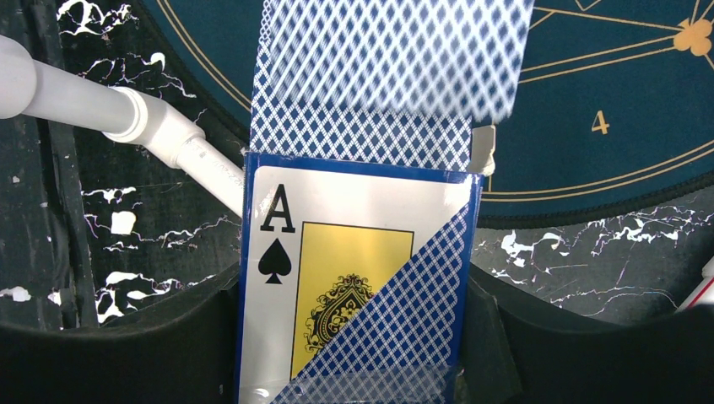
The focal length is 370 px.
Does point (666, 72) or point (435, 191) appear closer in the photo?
point (435, 191)

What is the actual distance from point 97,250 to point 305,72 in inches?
10.54

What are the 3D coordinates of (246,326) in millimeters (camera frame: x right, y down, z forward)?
(-30, 34, 99)

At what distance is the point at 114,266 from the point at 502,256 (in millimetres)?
289

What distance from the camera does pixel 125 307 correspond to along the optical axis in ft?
0.917

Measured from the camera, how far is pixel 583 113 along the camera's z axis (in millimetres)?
241

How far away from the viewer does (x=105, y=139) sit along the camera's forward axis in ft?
0.897

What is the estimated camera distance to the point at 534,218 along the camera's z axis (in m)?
0.248

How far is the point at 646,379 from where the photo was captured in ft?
0.142

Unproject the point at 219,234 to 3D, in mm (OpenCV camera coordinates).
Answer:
(-101, 24, 270)

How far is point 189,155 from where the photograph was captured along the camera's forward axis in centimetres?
24.1

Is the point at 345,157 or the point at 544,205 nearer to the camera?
the point at 345,157

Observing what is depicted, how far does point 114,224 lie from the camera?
276mm

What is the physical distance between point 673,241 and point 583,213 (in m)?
0.064

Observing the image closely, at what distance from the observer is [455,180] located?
0.100 meters

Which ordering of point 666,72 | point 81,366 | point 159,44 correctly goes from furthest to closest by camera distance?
point 159,44, point 666,72, point 81,366

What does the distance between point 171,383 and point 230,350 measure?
0.032 metres

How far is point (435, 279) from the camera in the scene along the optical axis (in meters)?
0.101

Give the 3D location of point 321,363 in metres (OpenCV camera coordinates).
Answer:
(-0.010, 0.045, 0.101)

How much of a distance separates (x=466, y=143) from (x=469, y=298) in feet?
0.138

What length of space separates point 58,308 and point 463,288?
1.086ft

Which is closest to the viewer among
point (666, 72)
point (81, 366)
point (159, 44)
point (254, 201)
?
point (81, 366)
